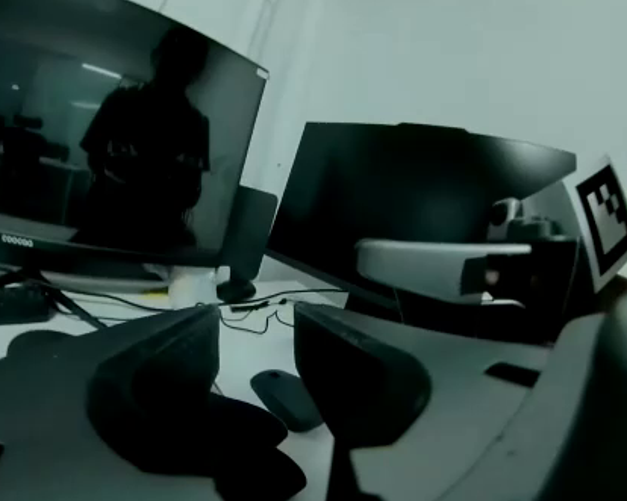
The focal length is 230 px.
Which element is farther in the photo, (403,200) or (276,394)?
(403,200)

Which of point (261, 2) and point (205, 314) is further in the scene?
point (261, 2)

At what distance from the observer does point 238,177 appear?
0.350 m

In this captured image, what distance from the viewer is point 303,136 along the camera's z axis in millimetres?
482

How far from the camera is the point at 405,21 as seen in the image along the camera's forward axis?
0.617m

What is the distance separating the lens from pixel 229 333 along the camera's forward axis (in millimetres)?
387

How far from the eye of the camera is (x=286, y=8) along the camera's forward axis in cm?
50.8

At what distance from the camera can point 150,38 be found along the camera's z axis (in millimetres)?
164

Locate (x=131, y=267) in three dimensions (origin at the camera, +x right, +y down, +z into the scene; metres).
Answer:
(-0.333, 0.048, 0.347)

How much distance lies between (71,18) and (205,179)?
300 mm

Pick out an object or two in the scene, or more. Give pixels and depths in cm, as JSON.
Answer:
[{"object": "black mouse", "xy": [286, 395], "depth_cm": 27.5}, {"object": "monitor", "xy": [65, 146], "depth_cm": 15.0}]

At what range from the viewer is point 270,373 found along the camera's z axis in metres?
0.316

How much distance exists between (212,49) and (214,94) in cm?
7.3

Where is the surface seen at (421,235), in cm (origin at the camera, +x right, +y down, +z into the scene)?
(18.1, -2.0, 38.5)

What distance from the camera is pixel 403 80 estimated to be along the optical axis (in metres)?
0.653

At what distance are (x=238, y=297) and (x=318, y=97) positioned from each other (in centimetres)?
79.6

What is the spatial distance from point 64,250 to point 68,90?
21.2 centimetres

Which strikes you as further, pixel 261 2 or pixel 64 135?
pixel 261 2
